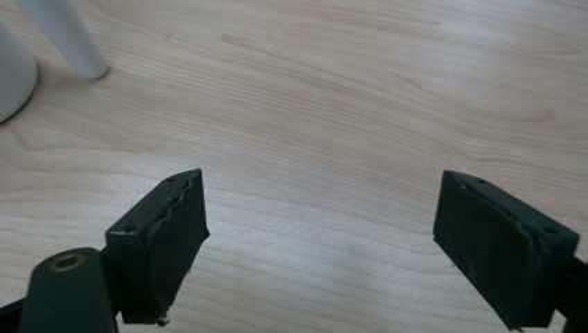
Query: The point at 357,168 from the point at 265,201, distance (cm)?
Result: ~5 centimetres
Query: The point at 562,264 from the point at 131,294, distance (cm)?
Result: ~9 centimetres
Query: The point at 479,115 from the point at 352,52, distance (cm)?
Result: ~9 centimetres
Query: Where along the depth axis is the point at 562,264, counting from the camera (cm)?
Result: ~6 centimetres
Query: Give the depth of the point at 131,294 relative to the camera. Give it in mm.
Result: ~65 millimetres
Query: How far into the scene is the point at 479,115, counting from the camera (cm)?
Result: ~18 centimetres
